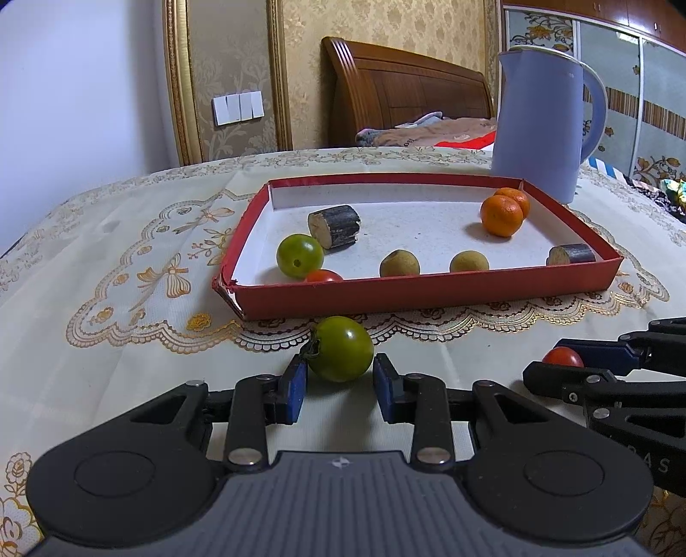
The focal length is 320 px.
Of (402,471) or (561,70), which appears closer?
(402,471)

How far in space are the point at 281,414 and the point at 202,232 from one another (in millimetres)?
270

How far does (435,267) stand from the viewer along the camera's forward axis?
0.831 ft

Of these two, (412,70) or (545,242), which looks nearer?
(545,242)

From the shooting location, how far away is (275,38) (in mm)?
817

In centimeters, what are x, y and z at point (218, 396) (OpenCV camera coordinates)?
(-4.0, 3.7, 9.5)

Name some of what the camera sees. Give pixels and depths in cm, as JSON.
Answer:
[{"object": "blue kettle", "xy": [540, 120], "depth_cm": 34.6}, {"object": "red tray", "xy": [428, 295], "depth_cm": 20.0}, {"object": "red tomato", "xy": [562, 356], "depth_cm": 14.1}, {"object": "green tomato", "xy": [340, 349], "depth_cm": 14.7}]

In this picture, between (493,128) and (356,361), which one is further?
(493,128)

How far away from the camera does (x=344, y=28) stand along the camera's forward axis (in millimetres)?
1051

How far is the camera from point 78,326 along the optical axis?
20.3 cm

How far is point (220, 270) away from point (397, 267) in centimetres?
11.6

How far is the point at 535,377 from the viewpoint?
0.145 metres

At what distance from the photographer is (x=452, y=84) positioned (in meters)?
1.659

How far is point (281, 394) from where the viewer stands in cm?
10.1

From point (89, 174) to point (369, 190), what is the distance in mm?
821

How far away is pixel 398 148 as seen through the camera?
617 millimetres

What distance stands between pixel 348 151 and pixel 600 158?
3.490 m

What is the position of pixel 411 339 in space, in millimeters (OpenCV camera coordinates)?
(44, 34, 192)
